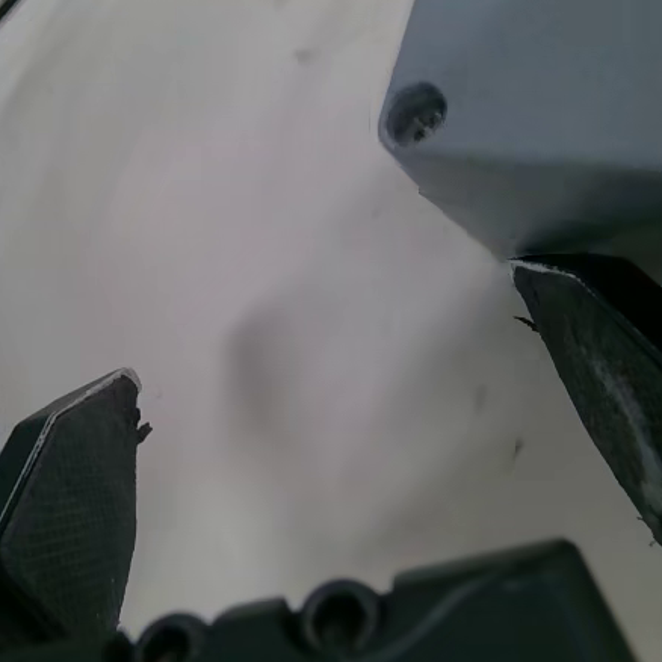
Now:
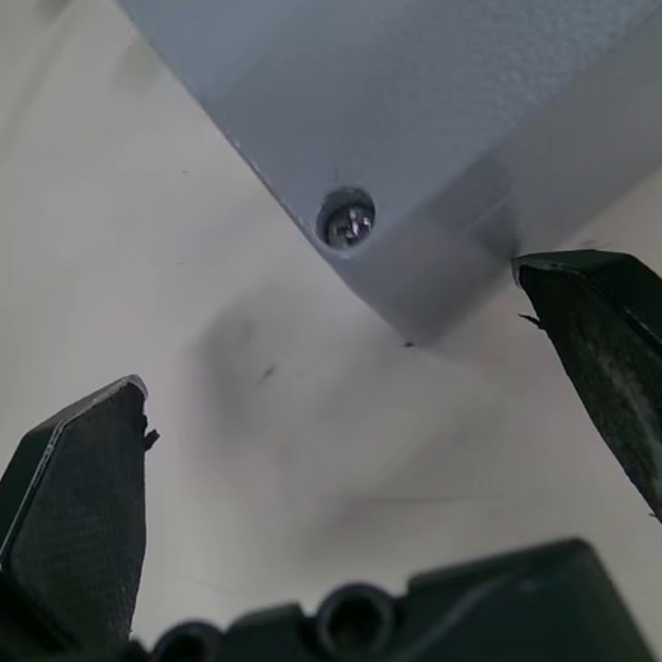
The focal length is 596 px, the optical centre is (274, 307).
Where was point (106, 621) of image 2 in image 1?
on the gripper
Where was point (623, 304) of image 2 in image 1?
on the gripper
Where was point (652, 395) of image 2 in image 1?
on the gripper
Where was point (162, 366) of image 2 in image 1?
[387, 518]
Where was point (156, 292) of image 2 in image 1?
[362, 426]
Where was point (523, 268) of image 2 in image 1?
on the gripper
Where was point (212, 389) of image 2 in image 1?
[457, 545]
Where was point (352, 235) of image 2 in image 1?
moved
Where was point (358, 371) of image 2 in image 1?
hidden
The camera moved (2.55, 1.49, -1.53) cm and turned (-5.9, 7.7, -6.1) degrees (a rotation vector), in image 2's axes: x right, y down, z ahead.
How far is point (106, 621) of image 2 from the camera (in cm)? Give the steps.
Match in image 1: it moves with the camera, so can't triangulate
Depth ≈ 7.3 cm
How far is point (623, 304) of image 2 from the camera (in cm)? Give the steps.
Match in image 1: it moves with the camera, so can't triangulate
Depth ≈ 7.3 cm
